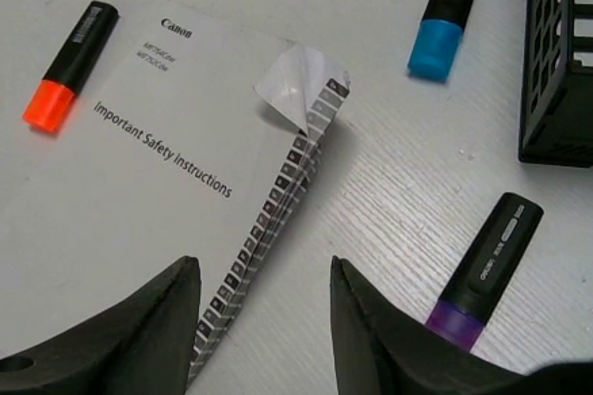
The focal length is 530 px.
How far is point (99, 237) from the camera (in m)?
0.34
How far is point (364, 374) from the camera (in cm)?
8.7
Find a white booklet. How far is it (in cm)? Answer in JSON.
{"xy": [172, 164], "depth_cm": 34.1}
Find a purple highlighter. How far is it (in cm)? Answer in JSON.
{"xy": [462, 313], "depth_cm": 27.6}
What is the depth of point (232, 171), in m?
0.32
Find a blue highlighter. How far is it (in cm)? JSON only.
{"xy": [443, 22], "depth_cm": 32.8}
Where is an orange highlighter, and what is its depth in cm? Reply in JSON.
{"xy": [64, 79], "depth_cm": 37.4}
